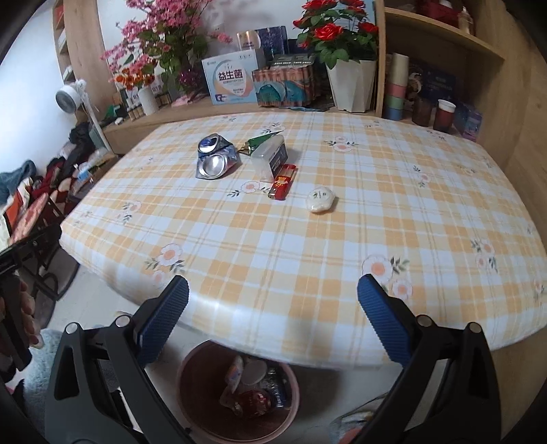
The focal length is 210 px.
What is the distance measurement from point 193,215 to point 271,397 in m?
0.509

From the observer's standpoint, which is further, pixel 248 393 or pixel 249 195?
pixel 248 393

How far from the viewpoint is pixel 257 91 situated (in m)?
0.668

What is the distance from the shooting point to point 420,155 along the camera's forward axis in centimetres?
36.4

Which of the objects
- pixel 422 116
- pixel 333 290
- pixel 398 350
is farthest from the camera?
pixel 422 116

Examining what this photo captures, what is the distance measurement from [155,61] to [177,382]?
4.838ft

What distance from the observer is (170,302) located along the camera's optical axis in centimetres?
8.6

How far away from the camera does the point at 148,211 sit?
33.5cm

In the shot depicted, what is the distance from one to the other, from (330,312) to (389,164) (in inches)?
11.84

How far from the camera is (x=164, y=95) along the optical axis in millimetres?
1099

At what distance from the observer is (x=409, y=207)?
0.271 m

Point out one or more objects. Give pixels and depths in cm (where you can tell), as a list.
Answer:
- green wrapper (260, 142): 35.2 cm
- red lighter (283, 181): 32.4 cm
- trash bin (202, 362): 38.7 cm
- clear plastic box (270, 155)
- table (342, 273): 22.1 cm
- white round packet (320, 200): 28.1 cm

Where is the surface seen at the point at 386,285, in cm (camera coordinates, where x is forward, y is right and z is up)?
(20.2, 12.5, -7.3)

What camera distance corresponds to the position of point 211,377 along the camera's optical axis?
0.415m

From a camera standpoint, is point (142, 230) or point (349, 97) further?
point (349, 97)

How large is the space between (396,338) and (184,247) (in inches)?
10.60

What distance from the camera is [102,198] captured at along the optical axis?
401 mm

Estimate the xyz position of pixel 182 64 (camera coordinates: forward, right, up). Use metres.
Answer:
(0.860, -0.514, 0.869)
